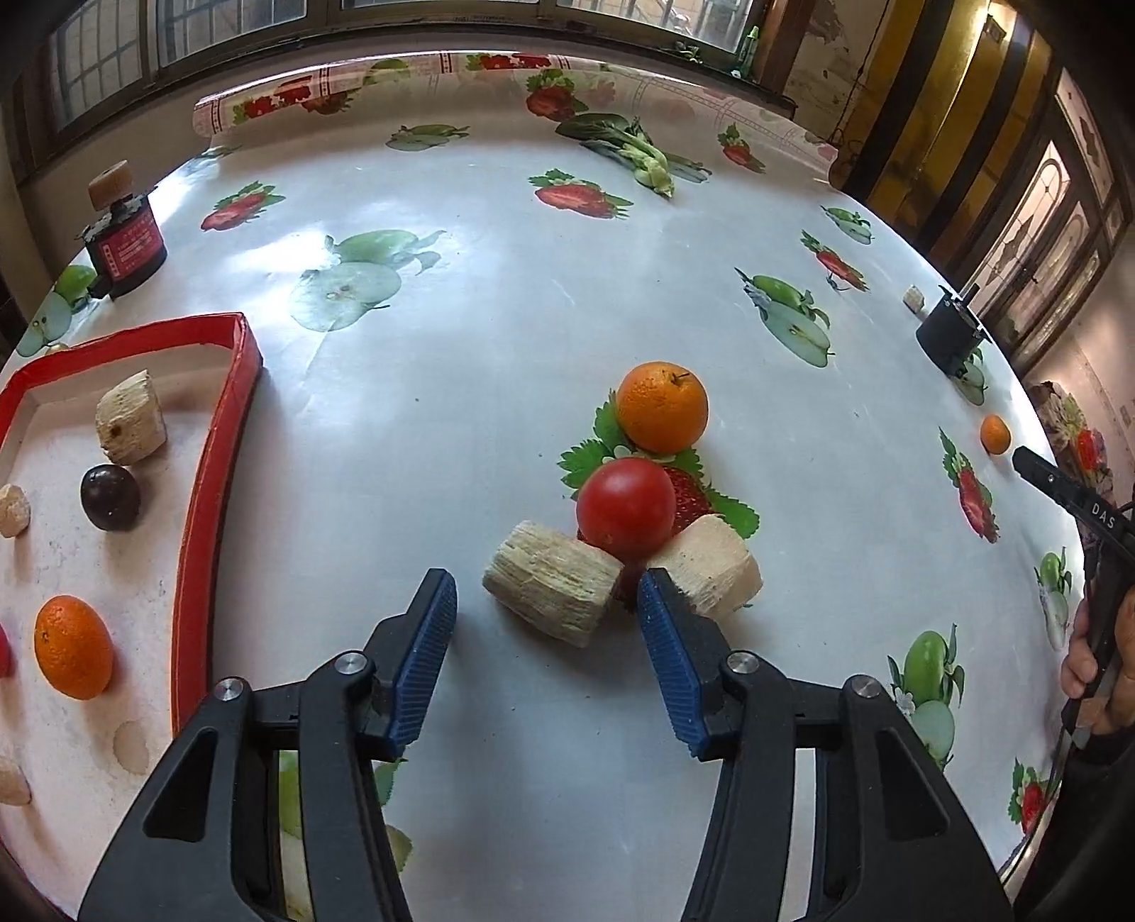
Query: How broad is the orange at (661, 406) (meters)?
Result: approx. 0.035 m
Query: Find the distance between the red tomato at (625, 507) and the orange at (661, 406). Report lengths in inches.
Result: approx. 1.7 in
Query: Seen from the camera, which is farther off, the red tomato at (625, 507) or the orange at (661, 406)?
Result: the orange
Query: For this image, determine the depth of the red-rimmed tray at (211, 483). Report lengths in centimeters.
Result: approx. 11.0 cm
